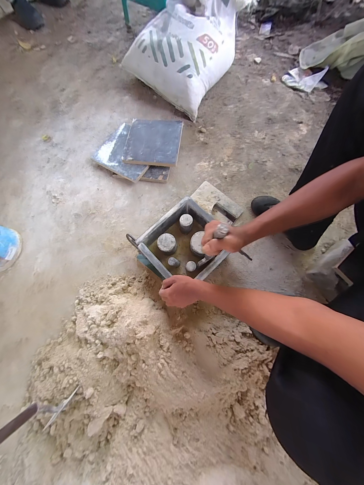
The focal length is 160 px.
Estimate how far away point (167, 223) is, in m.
0.521
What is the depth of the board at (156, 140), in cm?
73.4
